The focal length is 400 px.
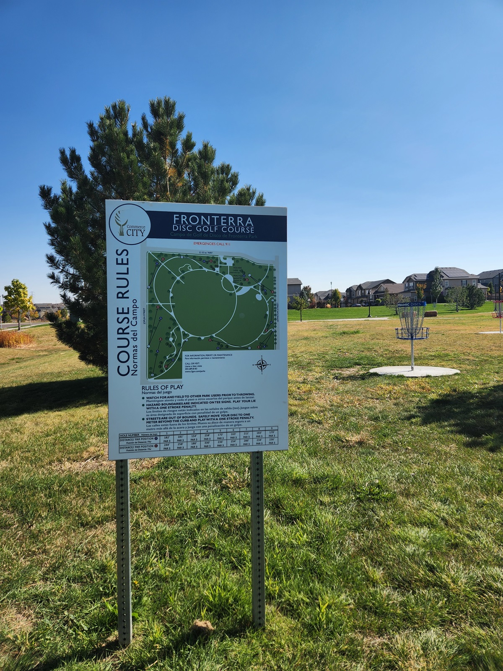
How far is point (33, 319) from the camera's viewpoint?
252ft

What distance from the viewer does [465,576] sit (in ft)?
8.76

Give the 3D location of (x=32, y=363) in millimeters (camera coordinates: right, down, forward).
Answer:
(-8945, 1136, 16141)

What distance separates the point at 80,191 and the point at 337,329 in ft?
82.3

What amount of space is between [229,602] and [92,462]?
316cm

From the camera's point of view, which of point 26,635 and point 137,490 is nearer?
point 26,635

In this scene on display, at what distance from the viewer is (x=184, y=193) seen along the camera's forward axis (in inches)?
328

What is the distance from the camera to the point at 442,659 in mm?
2086

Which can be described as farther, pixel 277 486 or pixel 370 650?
pixel 277 486

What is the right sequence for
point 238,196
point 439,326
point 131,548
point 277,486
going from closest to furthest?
point 131,548, point 277,486, point 238,196, point 439,326

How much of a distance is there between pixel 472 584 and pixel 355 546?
2.59ft

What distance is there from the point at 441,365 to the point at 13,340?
21322mm

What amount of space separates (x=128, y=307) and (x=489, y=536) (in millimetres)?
3214

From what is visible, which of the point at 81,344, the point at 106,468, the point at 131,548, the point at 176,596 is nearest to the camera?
the point at 176,596

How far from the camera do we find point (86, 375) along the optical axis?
12.1 m

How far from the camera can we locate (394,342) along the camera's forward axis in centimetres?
1936

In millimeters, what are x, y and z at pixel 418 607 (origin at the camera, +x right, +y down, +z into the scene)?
(1017, 1659, 2416)

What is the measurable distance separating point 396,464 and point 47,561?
3.63m

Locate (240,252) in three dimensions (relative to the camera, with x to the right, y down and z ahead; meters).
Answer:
(-0.06, -0.49, 2.35)

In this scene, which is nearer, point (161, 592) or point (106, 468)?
point (161, 592)

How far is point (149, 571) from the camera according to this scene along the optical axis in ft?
9.29

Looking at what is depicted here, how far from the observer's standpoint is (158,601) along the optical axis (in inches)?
99.9

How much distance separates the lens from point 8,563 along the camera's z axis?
2.94 meters
